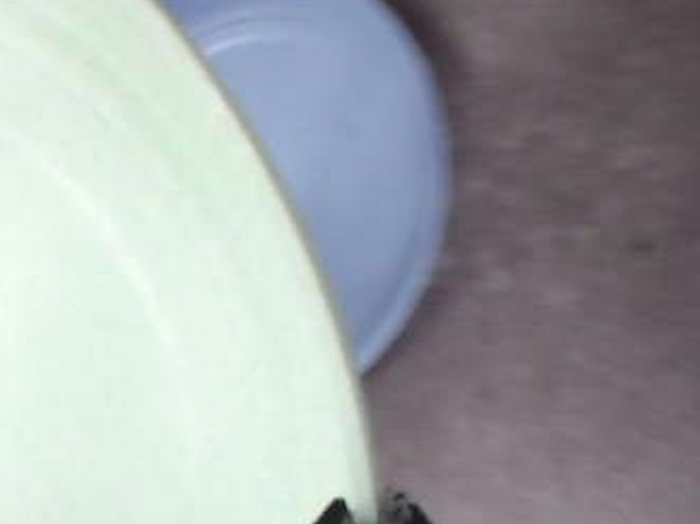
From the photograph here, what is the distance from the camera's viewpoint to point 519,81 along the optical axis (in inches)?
14.98

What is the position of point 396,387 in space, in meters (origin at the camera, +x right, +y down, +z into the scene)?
(0.019, 0.051, 0.380)

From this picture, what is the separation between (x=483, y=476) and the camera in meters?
0.357

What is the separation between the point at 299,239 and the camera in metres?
0.138

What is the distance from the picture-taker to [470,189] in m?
0.381

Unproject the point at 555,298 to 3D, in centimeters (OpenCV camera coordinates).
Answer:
(7.8, 1.4, 35.8)

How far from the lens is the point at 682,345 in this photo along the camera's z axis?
0.335m

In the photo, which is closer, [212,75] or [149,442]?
[212,75]

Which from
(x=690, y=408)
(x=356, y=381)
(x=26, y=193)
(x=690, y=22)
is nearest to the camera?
(x=356, y=381)

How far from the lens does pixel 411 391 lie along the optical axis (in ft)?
1.235

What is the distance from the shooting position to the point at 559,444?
347mm

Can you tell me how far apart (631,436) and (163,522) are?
0.723ft

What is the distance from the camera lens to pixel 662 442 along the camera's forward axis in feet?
1.086

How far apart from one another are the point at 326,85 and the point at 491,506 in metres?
0.189

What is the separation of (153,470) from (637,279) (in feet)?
0.765

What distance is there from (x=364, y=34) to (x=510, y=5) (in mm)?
59

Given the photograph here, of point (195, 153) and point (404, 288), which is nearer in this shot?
point (195, 153)

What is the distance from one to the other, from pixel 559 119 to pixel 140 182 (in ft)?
0.836

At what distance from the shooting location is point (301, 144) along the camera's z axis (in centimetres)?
41.7

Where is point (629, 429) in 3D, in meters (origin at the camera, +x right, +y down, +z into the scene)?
(0.101, 0.061, 0.337)

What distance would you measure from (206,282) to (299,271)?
0.054 ft

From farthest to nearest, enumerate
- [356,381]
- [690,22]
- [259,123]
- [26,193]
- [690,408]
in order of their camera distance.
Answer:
[259,123] → [690,22] → [690,408] → [26,193] → [356,381]

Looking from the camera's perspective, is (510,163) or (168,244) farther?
(510,163)
